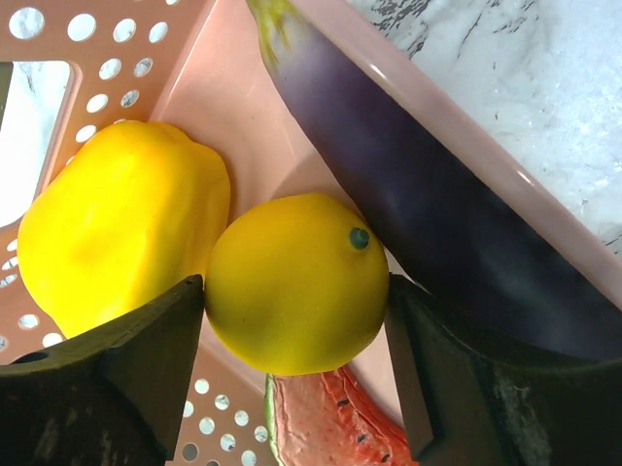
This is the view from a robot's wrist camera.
closest between the watermelon slice seen at [325, 422] and the purple aubergine seen at [457, 238]:
The purple aubergine
gripper opening for the lemon seen at [296, 279]:
0.062 meters
depth of the yellow pepper seen at [128, 222]:
0.133 meters
the lemon seen at [296, 279] depth from viewpoint:
0.113 meters
